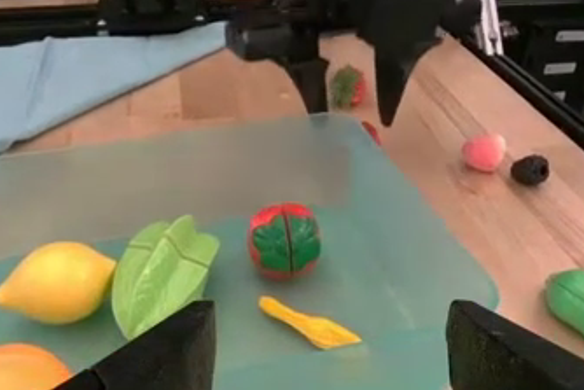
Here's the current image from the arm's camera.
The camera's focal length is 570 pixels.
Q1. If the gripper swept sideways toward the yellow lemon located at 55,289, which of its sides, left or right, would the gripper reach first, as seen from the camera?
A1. right

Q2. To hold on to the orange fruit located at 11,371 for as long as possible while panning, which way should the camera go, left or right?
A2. left

